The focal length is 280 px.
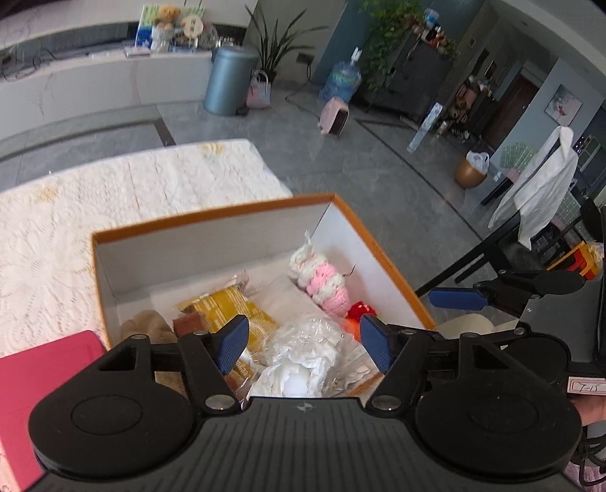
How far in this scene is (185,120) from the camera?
1258mm

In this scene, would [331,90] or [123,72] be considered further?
[331,90]

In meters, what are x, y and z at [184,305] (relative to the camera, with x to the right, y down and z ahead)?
(-0.130, 0.059, 0.286)

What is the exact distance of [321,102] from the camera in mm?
2034

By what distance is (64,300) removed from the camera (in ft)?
0.755

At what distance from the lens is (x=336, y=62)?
1.948 m

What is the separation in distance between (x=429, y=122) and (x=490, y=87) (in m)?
2.216

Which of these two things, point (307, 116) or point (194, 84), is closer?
point (194, 84)

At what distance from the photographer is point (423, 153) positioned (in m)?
2.180

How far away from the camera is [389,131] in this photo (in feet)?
7.203

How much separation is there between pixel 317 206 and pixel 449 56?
3.000 meters

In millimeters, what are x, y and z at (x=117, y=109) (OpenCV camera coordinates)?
(-999, -765, 1129)

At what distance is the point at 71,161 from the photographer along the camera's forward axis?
0.831 metres

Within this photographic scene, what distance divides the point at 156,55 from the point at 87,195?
1.279 meters

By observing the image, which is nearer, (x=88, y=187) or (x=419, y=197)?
(x=88, y=187)

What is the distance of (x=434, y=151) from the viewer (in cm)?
237.3

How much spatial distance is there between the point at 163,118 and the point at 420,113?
274.2 cm

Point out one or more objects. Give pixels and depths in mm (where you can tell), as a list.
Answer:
- lace tablecloth (114, 197)
- pink notebook (38, 382)
- orange-rimmed white box (212, 216): 259 mm
- tan plush (146, 326)
- yellow snack pack (227, 307): 269 mm
- red flower (360, 314)
